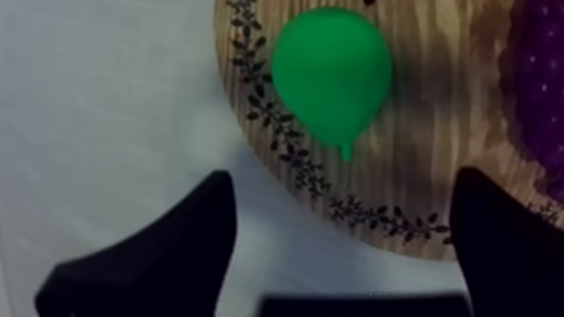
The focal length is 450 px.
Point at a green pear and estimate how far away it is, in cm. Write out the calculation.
Pixel: (333, 57)
Endpoints: (277, 42), (381, 105)
Apparent size = sqrt((381 - 277)^2 + (105 - 42)^2) = 122 px
Real size ≈ 6.7 cm
Depth = focal length * real size / apparent size = 450 * 6.7 / 122 = 24.7 cm
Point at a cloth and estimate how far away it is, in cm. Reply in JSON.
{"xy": [115, 129], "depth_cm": 32.9}
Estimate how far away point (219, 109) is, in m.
0.311
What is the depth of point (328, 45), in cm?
23.4
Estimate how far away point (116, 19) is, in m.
0.310
